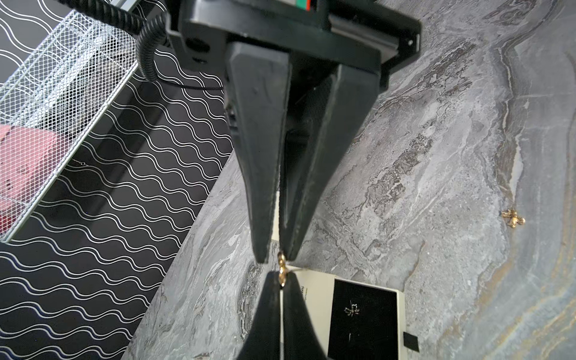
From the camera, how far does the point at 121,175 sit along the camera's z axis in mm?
508

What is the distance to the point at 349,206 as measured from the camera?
0.302 metres

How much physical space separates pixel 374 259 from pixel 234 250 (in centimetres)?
28.3

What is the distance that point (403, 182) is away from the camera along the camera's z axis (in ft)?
0.875

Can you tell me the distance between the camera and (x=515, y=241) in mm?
181

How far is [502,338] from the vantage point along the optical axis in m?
0.162

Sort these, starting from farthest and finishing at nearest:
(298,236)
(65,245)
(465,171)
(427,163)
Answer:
(65,245) > (427,163) > (465,171) > (298,236)

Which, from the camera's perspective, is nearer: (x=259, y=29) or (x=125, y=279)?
(x=259, y=29)

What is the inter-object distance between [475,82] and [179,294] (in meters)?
0.666

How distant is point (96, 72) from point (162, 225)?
372 millimetres

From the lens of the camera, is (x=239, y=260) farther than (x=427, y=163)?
Yes

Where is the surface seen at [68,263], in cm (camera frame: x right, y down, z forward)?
(-49.5, 20.2, 46.2)

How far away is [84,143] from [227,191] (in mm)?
336

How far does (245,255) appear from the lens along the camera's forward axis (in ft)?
1.292

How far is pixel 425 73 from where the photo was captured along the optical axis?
1.052ft

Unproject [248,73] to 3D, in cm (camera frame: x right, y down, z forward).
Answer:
(-1.1, -2.9, 6.4)

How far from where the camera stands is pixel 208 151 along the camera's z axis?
25.03 inches
